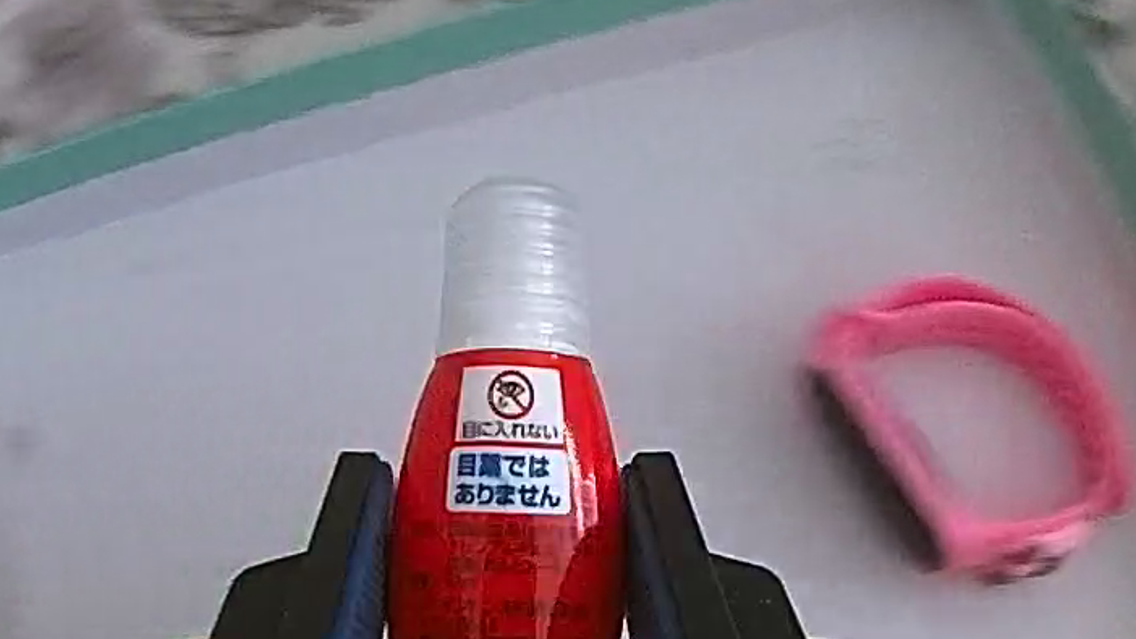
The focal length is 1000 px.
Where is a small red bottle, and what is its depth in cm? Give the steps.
Pixel: (505, 586)
Edges: (395, 488), (620, 488)
Apparent span = 620 − 395 = 225 px
Real span ≈ 2.5 cm
Distance from the camera = focal length × real span ÷ apparent span = 1000 × 2.5 ÷ 225 = 11.1 cm
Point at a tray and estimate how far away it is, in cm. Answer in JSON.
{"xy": [1093, 84], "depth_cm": 18.3}
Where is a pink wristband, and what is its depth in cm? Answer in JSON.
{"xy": [971, 432], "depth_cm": 17.7}
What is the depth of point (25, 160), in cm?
23.2
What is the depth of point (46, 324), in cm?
24.0
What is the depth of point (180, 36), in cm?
28.7
